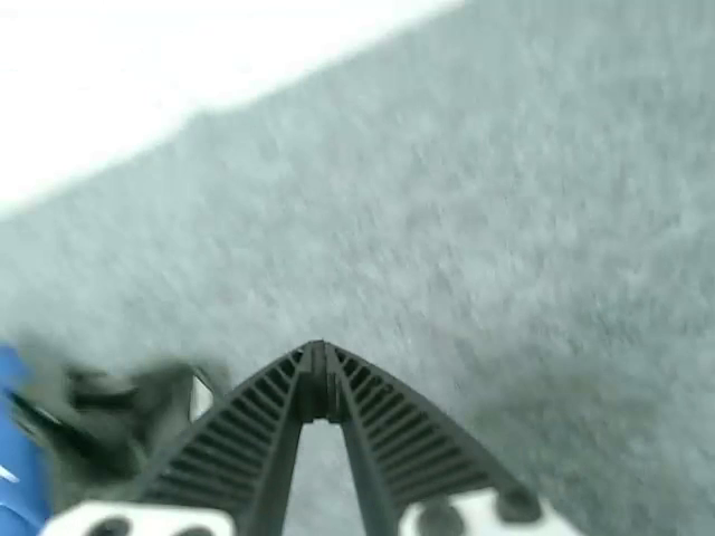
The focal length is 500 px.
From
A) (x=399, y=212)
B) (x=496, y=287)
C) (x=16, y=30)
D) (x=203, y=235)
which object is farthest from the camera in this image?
(x=16, y=30)

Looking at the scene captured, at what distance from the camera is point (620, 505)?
200 millimetres

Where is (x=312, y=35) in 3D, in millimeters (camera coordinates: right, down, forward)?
(-39, -213, 460)

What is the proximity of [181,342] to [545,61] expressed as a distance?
313 millimetres

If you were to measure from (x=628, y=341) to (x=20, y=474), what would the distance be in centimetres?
30.4

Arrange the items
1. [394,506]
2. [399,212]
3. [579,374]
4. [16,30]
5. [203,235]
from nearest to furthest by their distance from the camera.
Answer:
[394,506] < [579,374] < [399,212] < [203,235] < [16,30]

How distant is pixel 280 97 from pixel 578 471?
0.37 meters

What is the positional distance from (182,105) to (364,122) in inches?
7.84

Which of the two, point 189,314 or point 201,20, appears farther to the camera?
point 201,20

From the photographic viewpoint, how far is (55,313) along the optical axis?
0.38m

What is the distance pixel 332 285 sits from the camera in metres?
0.31

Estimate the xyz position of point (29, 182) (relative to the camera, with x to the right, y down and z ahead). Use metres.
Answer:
(-0.321, -0.085, 0.498)

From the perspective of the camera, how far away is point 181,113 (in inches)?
18.89

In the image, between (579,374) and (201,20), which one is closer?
(579,374)

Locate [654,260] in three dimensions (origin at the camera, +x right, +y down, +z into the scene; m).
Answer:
(0.149, -0.004, 0.252)

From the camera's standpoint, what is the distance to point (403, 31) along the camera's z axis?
1.435 ft

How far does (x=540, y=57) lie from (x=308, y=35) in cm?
20.9

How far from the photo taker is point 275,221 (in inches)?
13.97

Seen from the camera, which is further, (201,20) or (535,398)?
(201,20)

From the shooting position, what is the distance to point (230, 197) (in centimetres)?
38.6

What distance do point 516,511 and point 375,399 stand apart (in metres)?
0.04

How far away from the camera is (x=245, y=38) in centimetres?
45.0

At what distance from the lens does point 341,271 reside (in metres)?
0.31
